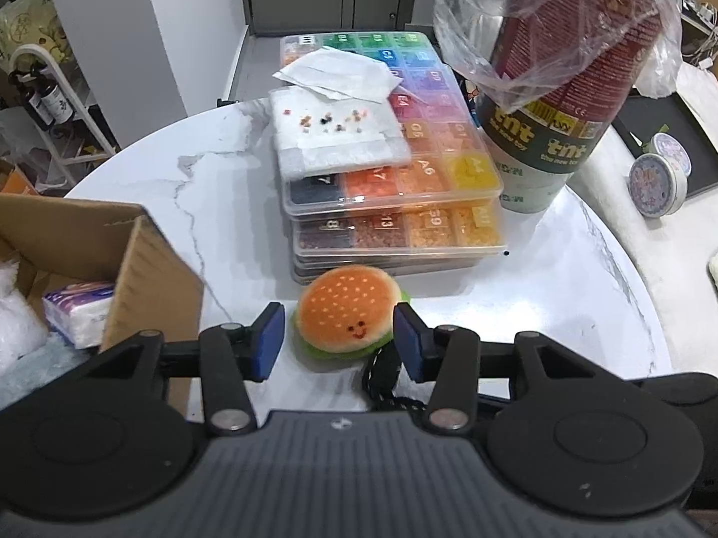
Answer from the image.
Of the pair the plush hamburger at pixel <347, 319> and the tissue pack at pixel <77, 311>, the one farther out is the plush hamburger.
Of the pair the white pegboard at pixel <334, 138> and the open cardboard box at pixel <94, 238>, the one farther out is the white pegboard.
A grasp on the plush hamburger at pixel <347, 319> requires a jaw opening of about two inches.
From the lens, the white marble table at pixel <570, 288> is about nine inches away.
